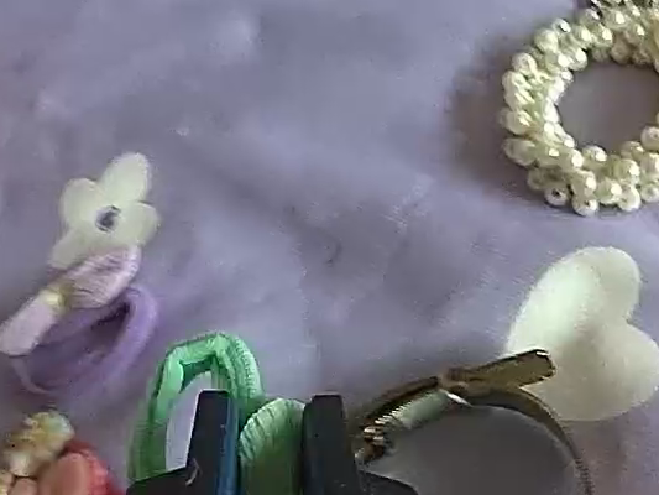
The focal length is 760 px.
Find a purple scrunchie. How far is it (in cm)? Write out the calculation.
Position in the image: (90, 349)
Edges: (72, 311), (110, 386)
Span in the image = sqrt((110 - 72)^2 + (386 - 311)^2) = 84 px
Physical span: about 2.3 cm
Depth = focal length * physical span / span in the image = 760 * 2.3 / 84 = 20.8 cm
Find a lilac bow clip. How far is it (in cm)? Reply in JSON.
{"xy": [104, 276], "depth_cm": 20.3}
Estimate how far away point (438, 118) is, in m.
0.20
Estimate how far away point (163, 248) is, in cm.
21.6
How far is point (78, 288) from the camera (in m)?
0.20
